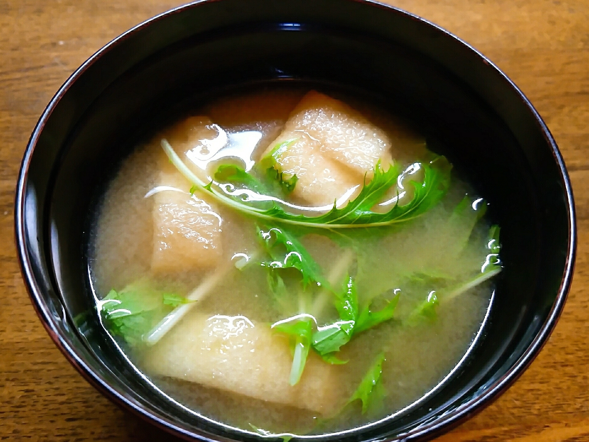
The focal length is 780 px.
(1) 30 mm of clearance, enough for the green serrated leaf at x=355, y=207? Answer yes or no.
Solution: yes
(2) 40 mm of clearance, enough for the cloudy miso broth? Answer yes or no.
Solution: no
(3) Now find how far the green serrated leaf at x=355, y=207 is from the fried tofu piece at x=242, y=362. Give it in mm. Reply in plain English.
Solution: 43 mm
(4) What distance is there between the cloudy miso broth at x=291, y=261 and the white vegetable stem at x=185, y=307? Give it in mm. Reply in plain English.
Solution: It comes to 25 mm.
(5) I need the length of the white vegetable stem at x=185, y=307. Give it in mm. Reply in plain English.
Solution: About 25 mm, I think.
